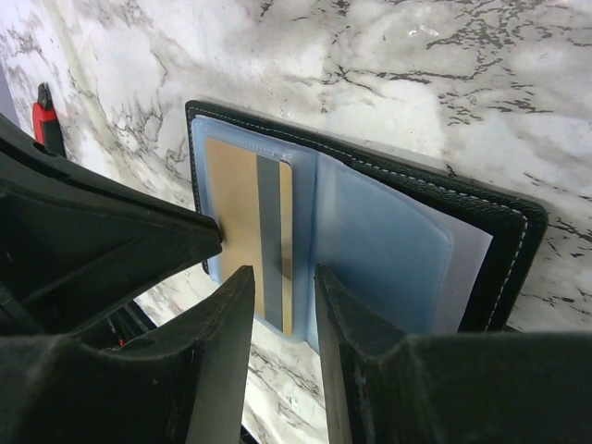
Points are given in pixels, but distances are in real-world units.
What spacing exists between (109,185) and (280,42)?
9.1cm

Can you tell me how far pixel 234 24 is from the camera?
146 millimetres

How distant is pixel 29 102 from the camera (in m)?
0.413

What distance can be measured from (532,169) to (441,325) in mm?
53

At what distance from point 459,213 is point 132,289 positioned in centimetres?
13.5

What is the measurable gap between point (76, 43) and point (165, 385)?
30.2cm

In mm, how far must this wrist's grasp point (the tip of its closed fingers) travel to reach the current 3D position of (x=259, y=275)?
26

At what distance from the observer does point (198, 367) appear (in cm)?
6.1

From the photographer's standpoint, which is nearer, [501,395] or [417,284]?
[501,395]

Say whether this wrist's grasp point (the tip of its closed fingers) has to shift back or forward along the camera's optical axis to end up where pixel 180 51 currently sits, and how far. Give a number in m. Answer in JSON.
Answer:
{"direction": "forward", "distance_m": 0.028}

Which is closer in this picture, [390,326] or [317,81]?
[390,326]

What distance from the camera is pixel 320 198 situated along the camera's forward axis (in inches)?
5.40

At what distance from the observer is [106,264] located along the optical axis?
15.1 cm

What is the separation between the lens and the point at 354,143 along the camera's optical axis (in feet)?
0.410

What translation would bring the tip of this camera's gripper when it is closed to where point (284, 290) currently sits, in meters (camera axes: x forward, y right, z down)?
(0.012, 0.000, 0.010)

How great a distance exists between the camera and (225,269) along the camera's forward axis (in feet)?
0.638

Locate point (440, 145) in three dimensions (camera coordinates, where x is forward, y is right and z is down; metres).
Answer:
(0.105, 0.041, -0.023)

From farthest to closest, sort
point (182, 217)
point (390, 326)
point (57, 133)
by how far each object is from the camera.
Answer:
point (57, 133) > point (182, 217) > point (390, 326)

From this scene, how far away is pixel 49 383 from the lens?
31 millimetres

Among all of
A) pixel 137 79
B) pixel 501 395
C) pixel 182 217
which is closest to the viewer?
pixel 501 395

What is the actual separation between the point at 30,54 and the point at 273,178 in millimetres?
354

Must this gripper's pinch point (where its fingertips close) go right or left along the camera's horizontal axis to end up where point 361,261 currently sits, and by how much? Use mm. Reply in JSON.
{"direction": "right", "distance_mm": 29}

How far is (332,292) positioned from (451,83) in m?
0.067

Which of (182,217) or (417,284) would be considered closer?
(417,284)

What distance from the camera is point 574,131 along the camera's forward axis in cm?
8.2

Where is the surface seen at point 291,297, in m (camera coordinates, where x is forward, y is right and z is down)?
(0.159, -0.003, 0.032)

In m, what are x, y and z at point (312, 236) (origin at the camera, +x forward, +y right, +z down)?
(0.148, 0.006, 0.005)
